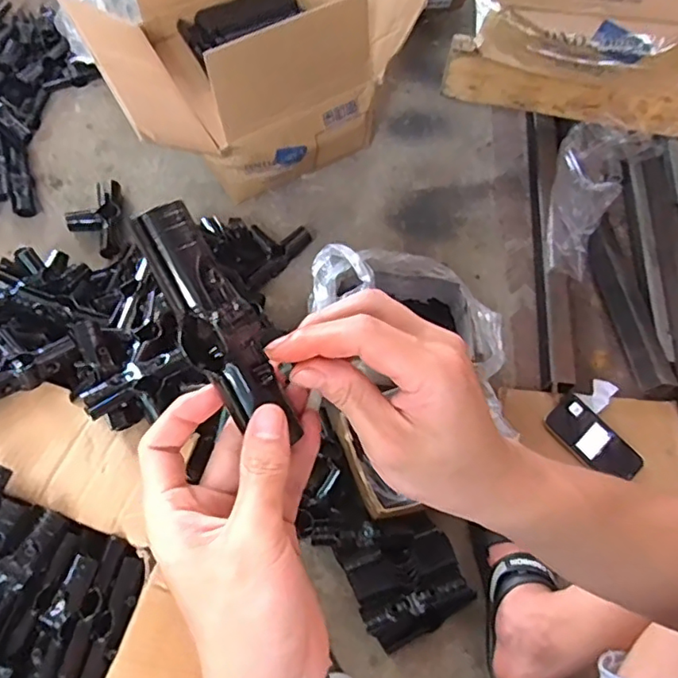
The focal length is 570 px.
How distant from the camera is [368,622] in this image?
2.158 feet

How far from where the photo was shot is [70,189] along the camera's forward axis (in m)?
0.97

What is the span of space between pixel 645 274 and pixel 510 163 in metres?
0.32

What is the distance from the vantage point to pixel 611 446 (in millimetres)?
818

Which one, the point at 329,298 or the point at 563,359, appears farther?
the point at 563,359

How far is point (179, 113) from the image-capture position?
855 mm

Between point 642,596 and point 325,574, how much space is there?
0.45 meters

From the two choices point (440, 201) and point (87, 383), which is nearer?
point (87, 383)

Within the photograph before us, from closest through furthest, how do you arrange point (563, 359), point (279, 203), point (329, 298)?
point (329, 298), point (563, 359), point (279, 203)

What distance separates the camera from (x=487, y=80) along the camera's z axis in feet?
3.25

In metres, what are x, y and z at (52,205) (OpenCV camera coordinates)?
(-0.476, -0.222, 0.947)

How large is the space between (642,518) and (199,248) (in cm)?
28.8

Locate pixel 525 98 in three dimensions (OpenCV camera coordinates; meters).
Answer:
(0.332, -0.428, 1.025)

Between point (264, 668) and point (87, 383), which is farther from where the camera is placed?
point (87, 383)

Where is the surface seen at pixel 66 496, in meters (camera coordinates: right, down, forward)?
(-0.297, 0.172, 0.611)

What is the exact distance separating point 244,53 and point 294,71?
0.282 ft

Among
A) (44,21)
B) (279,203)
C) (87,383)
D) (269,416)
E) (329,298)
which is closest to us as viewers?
(269,416)

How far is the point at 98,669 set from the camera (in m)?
0.55

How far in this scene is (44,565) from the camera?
1.857 feet

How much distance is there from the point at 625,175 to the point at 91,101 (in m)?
0.99

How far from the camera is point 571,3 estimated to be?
818mm

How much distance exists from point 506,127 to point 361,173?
0.33m

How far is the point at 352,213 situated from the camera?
3.234 feet
